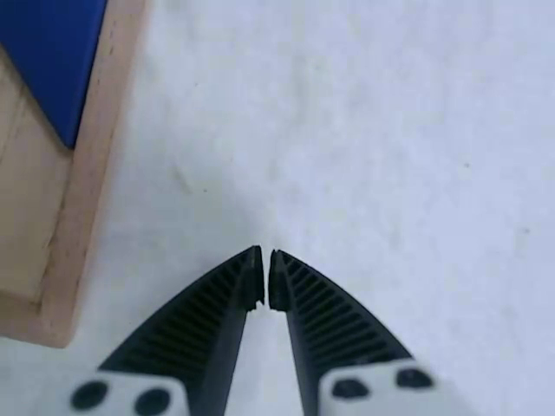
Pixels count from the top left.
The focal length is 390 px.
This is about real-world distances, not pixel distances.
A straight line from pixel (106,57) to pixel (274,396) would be 122 millimetres long.
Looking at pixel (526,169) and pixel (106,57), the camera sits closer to pixel (106,57).
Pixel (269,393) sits 138 millimetres from the camera.
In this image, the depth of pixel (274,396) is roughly 139 millimetres.
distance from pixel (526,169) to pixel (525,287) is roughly 43 millimetres
